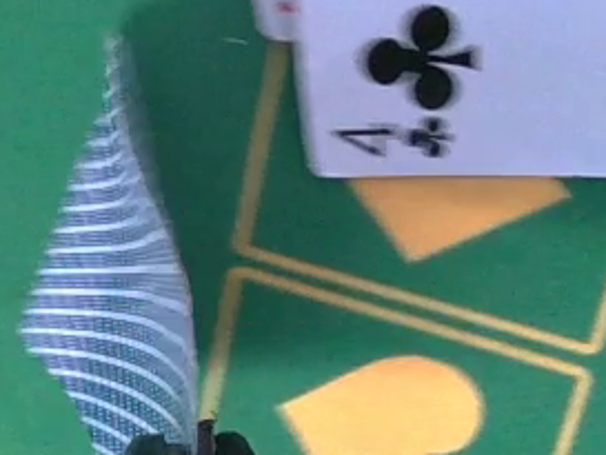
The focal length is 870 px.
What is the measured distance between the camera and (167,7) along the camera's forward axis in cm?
13.4

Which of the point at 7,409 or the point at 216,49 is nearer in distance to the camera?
the point at 216,49

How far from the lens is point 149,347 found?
4.64 inches

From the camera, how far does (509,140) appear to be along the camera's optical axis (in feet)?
0.403

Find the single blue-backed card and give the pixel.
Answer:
[127,289]

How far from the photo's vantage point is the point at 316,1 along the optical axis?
4.81 inches

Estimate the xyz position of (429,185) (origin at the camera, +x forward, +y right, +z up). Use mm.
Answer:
(131, 18, 6)

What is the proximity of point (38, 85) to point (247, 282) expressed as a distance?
4.9 cm

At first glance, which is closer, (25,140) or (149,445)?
(149,445)

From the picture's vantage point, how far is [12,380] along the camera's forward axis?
15.9 cm

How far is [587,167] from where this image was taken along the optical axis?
0.398 feet

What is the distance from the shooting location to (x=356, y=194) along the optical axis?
0.440ft

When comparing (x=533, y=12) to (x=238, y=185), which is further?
(x=238, y=185)

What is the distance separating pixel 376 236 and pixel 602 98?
3.7cm

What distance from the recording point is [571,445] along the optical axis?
0.135 m

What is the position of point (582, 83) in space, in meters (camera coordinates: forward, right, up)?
(0.118, 0.036, 0.019)

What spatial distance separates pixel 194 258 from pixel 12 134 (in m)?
0.039

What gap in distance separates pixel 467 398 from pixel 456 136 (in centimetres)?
4.1
